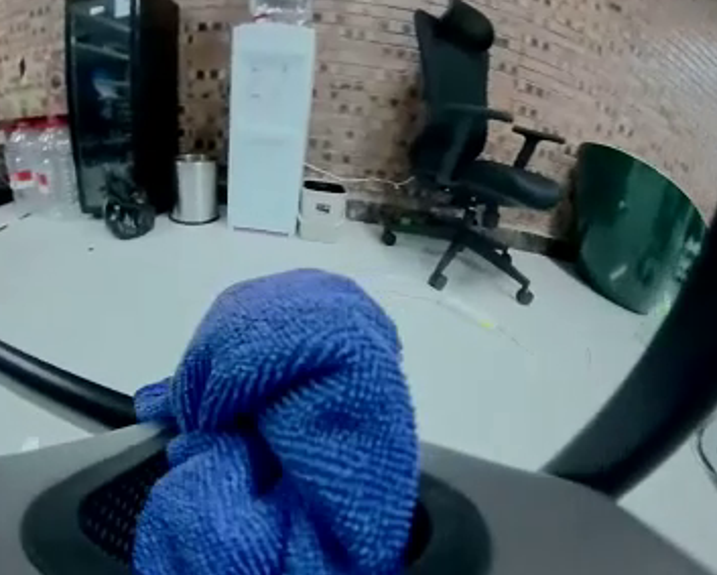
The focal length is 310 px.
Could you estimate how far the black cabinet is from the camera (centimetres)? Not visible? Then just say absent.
From the lens, the black cabinet is about 77.9 cm away.
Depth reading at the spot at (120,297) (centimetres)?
The distance between the lens and the spot at (120,297) is 66.0 cm.
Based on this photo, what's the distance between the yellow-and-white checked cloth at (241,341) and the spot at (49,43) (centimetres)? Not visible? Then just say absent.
absent
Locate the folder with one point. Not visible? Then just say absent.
absent
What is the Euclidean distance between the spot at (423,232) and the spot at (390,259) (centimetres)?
Straight-line distance, the spot at (423,232) to the spot at (390,259): 22.9 cm.
